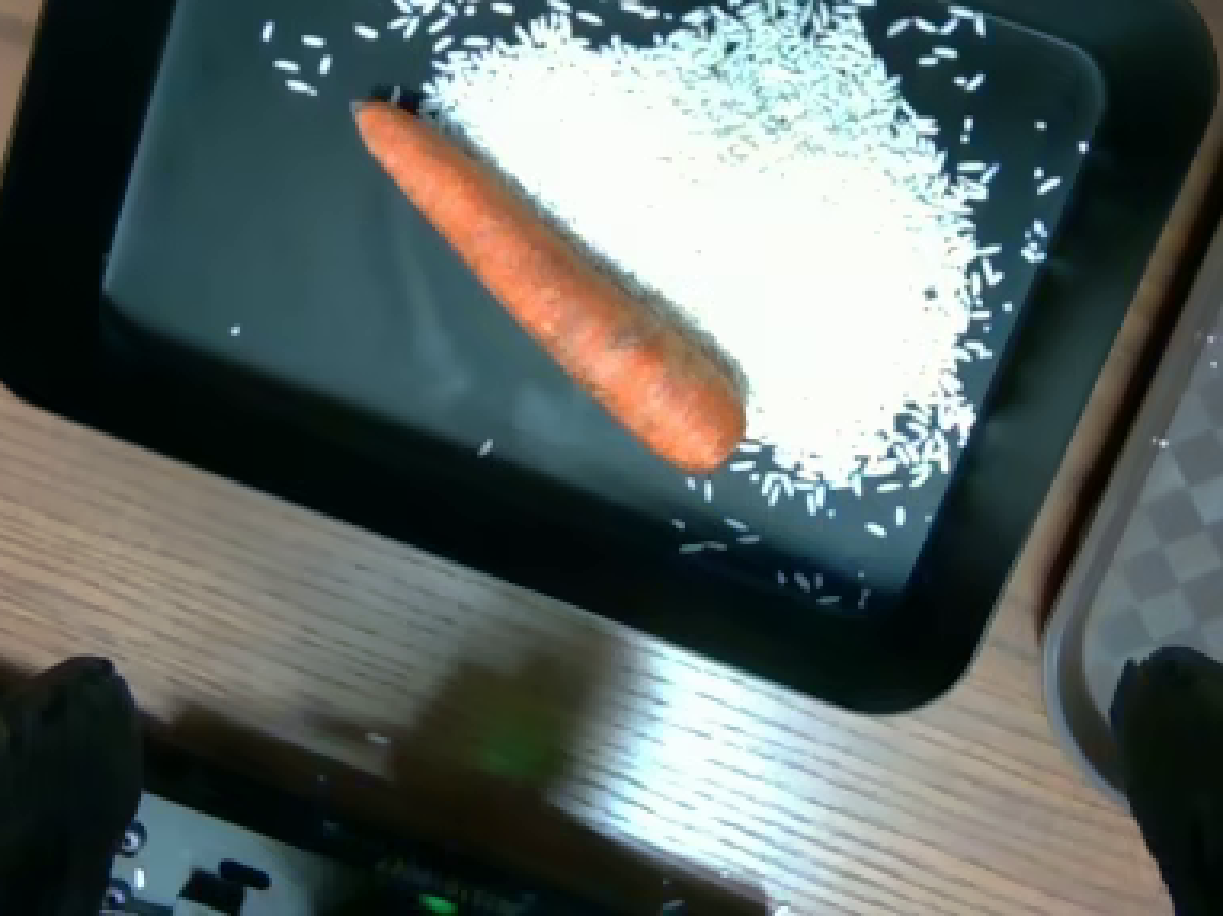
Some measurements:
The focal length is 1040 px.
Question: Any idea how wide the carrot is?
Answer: Around 2.5 centimetres, I'd say.

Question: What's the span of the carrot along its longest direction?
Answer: It comes to about 13.5 centimetres.

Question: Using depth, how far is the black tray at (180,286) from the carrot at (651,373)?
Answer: It comes to 14.2 centimetres.

